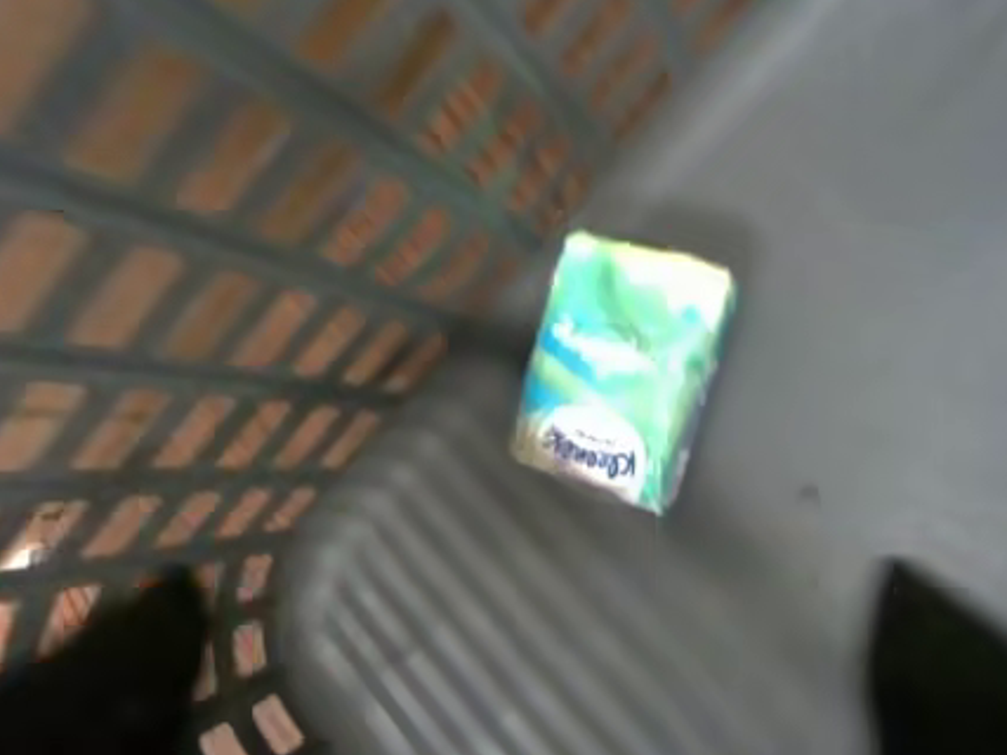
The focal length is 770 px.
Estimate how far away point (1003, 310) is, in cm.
21.8
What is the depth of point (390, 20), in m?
0.15
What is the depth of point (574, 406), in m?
0.23
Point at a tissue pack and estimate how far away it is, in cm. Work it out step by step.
Position in the image: (628, 371)
Edge pixels: (585, 483), (656, 248)
Apparent span = √((656 - 585)² + (483 - 248)²) = 245 px
Physical span ≈ 7.4 cm
Distance = focal length · physical span / apparent span = 770 · 7.4 / 245 = 23.3 cm
